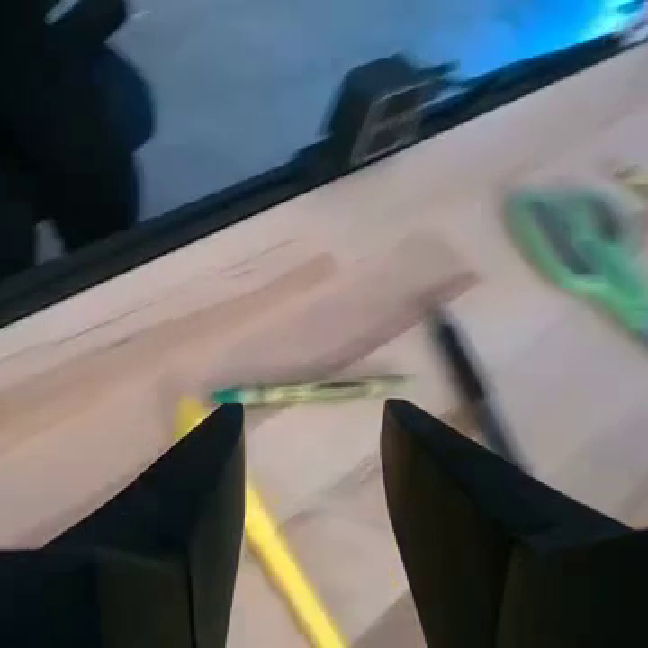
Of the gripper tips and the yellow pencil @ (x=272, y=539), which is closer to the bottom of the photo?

The yellow pencil @ (x=272, y=539).

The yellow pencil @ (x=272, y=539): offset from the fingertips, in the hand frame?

Left 0.2 inches, then down 3.9 inches, then forward 3.2 inches.

